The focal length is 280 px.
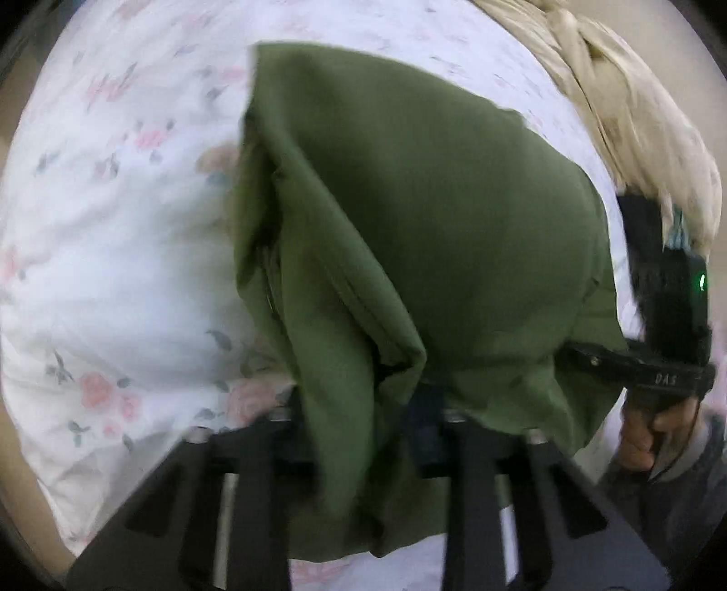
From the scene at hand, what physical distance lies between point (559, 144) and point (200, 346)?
0.462 meters

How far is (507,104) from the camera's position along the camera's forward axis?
0.255 meters

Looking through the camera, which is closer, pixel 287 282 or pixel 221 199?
pixel 287 282

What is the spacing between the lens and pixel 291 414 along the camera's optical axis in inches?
3.32

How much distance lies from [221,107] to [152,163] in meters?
0.053

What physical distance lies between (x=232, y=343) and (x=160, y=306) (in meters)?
0.036

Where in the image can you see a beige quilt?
(626,105)

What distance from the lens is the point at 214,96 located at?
119 millimetres

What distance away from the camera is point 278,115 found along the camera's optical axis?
7.0 centimetres

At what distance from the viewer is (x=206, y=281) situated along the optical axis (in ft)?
0.349

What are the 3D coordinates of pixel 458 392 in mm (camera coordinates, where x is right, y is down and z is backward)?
(46, 49, -125)

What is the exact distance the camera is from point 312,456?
0.072 meters

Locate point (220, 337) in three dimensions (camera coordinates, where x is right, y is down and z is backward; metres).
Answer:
(-0.060, 0.019, -0.105)

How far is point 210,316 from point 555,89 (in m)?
0.739

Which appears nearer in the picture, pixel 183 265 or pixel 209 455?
pixel 209 455

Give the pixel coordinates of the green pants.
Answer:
(409, 218)

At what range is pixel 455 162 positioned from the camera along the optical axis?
0.281ft

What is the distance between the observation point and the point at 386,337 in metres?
0.088

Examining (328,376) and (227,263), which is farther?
(227,263)
